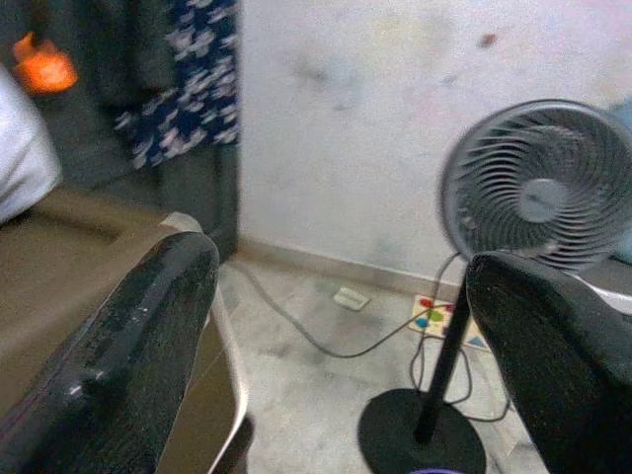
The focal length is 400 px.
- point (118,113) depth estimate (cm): 81.5
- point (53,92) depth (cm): 68.8
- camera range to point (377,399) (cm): 98.2
